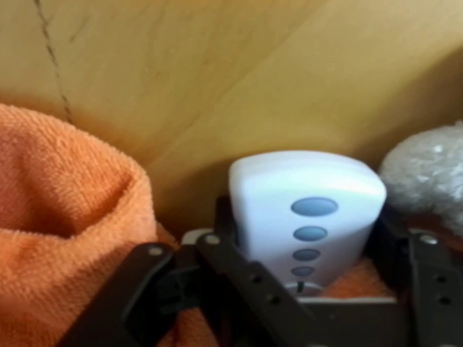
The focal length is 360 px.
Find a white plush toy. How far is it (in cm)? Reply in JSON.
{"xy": [460, 174], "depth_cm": 12.6}
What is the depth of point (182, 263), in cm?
11.8
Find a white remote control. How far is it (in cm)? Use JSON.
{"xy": [309, 195], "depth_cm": 13.3}
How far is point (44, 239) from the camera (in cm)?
12.0
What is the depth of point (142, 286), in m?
0.099
